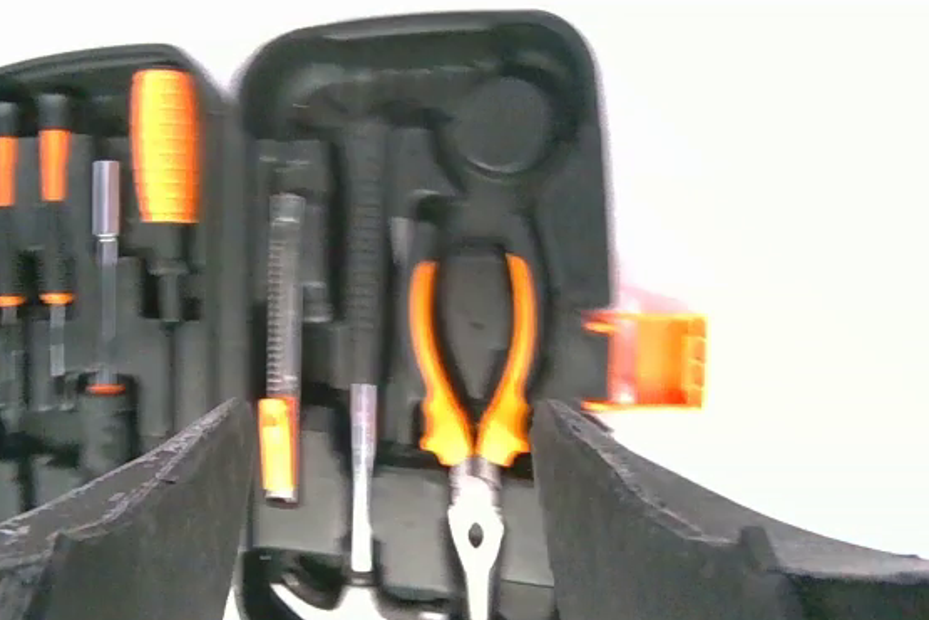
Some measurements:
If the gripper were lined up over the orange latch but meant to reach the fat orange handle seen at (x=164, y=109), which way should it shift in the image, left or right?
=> left
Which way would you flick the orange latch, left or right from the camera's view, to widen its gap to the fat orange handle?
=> right
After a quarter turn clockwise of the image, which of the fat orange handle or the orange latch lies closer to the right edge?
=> the fat orange handle
